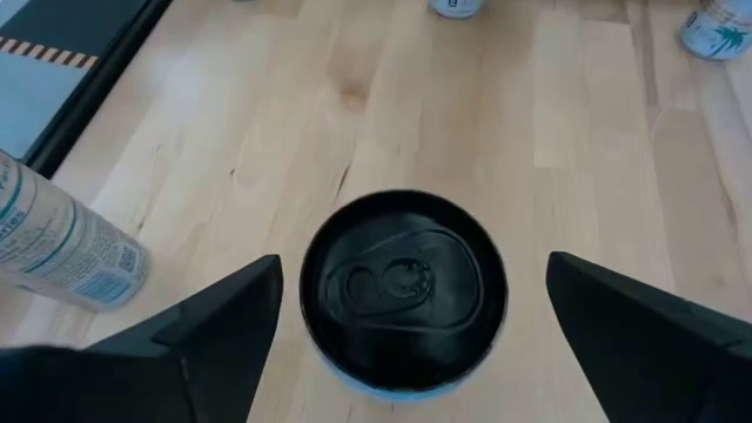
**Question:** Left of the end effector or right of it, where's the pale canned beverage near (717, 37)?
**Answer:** Right.

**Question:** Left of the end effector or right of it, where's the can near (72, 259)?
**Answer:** Left.

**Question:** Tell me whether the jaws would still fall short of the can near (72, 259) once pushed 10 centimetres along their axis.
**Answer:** Nope.

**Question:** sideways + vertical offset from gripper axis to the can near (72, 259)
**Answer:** To center the can near (72, 259) on the tool axis, the gripper moves 17.0 centimetres to the left and 3.8 centimetres down.

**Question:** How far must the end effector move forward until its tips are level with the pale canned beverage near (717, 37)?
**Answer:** The pale canned beverage near (717, 37) is 27.2 centimetres ahead.

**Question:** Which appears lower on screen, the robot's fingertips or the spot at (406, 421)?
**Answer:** In the image, the spot at (406, 421) appears lower than the robot's fingertips.

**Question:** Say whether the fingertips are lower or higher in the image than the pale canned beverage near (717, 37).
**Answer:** The fingertips are lower in the image.

